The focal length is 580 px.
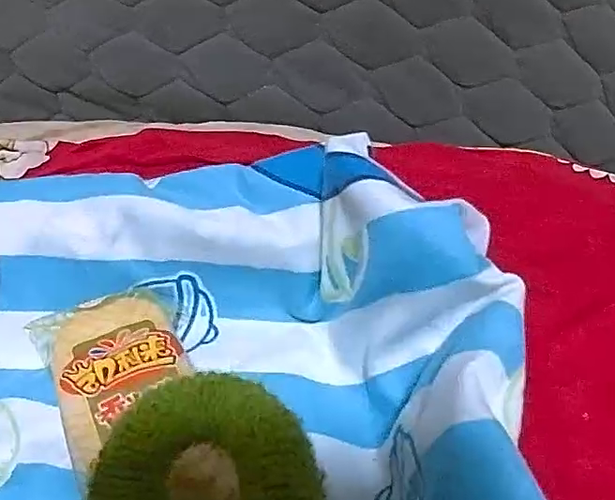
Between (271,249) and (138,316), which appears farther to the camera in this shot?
(271,249)

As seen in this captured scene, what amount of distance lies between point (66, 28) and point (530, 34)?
0.331 m

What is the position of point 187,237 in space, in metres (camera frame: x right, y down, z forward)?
(-0.040, -0.005, 0.193)

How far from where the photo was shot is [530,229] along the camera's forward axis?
0.872 feet

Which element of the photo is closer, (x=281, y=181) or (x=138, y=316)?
(x=138, y=316)

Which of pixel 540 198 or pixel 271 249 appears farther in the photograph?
pixel 540 198

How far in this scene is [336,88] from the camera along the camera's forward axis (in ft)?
1.328

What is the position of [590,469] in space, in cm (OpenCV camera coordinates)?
(9.4, 6.2, 16.1)

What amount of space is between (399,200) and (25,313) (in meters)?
0.139

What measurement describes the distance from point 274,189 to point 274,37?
0.782 feet

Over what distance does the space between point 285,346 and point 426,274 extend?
6.2cm

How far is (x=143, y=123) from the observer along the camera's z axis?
41.4 cm

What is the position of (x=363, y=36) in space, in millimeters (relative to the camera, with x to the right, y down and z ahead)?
(43, -153, 388)

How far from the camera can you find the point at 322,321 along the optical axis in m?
0.194

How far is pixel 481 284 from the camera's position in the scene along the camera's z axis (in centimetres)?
14.9

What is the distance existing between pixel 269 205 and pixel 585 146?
0.311m

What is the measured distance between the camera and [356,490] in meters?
0.152

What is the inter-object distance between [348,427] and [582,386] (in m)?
0.091

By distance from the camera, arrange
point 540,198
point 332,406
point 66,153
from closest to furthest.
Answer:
1. point 332,406
2. point 540,198
3. point 66,153

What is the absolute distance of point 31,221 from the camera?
19.9 centimetres

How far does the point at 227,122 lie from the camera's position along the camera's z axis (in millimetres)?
415

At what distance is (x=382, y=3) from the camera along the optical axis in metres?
0.377

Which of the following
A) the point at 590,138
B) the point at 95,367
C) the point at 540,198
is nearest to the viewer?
the point at 95,367
